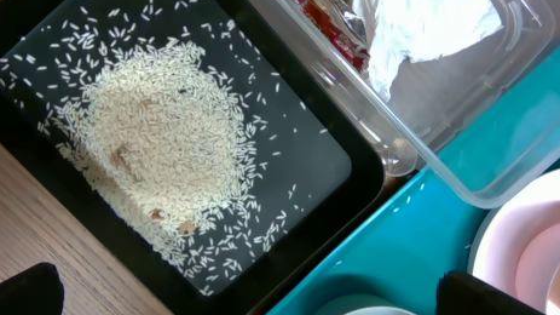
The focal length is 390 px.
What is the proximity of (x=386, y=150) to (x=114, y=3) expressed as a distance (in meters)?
0.243

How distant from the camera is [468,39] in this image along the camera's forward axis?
1.045ft

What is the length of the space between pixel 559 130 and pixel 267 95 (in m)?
0.252

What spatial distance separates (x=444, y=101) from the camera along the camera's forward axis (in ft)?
1.092

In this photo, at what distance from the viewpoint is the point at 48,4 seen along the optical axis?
27.0 cm

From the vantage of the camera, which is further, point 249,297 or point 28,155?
point 249,297

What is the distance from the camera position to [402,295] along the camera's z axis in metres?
0.353

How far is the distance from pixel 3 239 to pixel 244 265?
0.636 ft

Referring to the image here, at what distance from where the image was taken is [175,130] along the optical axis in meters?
0.302

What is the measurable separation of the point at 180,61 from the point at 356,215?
183 mm

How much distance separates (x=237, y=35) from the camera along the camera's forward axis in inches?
11.87

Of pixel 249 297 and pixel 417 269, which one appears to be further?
pixel 417 269

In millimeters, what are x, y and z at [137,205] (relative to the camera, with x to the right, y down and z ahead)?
(-113, 38, 305)

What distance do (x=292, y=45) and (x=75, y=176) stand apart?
0.643 ft

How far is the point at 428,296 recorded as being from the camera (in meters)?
0.357

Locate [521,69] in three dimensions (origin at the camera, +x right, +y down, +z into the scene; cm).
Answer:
(20.2, -7.4, 34.0)

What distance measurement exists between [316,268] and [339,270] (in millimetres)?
25

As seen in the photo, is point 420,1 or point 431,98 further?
point 431,98

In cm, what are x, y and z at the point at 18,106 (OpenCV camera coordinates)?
(-19.8, -3.9, 28.1)

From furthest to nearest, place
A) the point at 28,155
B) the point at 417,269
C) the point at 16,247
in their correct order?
the point at 417,269
the point at 16,247
the point at 28,155

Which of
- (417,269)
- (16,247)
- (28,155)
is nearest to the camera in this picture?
(28,155)

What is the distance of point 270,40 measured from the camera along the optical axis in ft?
0.986

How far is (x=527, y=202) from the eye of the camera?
346 millimetres
